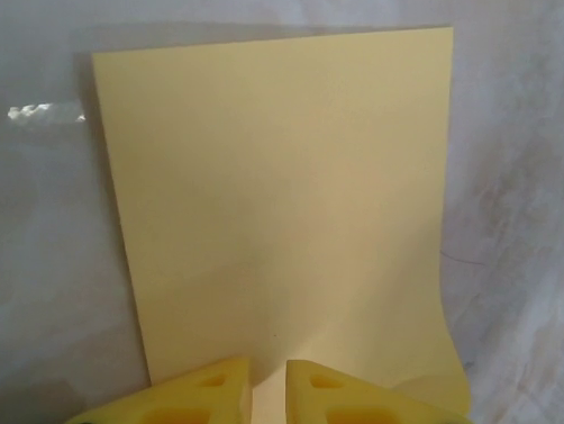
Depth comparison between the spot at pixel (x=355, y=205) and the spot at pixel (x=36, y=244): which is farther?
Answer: spot at pixel (x=355, y=205)
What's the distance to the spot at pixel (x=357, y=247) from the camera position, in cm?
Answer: 11.0
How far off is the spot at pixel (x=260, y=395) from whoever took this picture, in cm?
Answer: 9.8
